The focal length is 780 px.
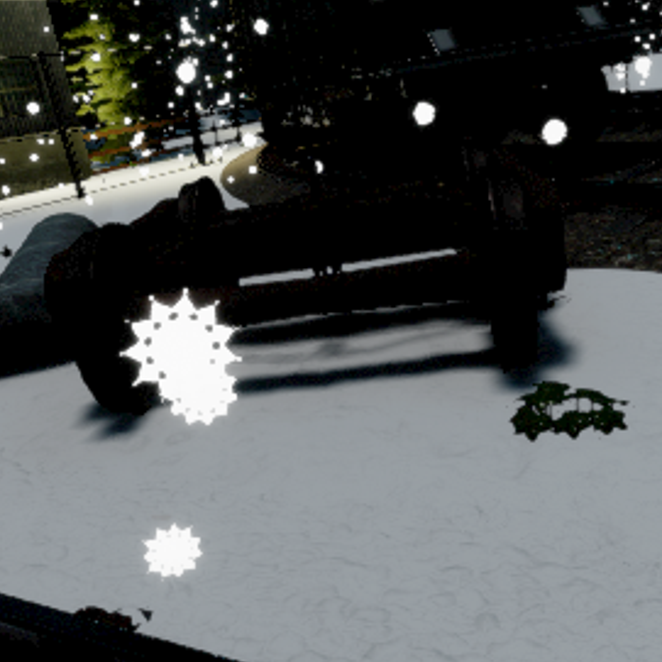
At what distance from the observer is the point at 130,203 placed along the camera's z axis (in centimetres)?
1567

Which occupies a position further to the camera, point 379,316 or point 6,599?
point 379,316

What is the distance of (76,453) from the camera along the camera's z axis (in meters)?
3.85

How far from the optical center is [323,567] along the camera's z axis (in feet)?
7.83

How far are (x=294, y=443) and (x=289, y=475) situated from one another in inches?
12.4

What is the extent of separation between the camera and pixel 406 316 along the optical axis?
17.1 feet

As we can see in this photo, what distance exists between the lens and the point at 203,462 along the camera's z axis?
348 centimetres

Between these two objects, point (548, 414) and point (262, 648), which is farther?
point (548, 414)

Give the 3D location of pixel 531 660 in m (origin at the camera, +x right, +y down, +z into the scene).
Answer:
(0.49, 0.81, 1.82)

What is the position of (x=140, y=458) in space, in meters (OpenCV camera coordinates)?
(-0.89, 0.62, 3.67)

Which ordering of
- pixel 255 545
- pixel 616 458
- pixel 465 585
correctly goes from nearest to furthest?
pixel 465 585
pixel 255 545
pixel 616 458

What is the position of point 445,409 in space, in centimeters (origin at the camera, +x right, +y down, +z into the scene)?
(54, 38, 360)

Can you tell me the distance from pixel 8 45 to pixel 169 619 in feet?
79.0

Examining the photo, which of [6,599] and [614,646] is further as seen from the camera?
[6,599]

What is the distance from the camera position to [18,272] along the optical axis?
6.35 metres

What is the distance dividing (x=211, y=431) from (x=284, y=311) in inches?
29.2

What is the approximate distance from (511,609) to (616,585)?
35 centimetres

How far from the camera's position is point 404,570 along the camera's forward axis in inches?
92.4

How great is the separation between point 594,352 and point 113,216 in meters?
11.5

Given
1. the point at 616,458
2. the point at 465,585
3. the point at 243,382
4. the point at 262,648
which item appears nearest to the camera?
the point at 262,648

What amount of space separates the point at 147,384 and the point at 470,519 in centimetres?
235

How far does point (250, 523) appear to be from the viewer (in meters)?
2.81

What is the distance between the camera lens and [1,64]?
75.4 ft
